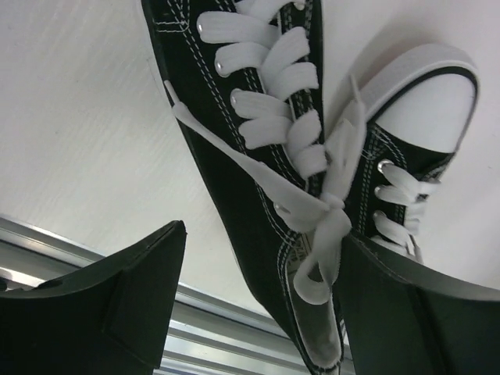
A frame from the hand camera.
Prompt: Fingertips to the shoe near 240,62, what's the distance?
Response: 0.075 m in a straight line.

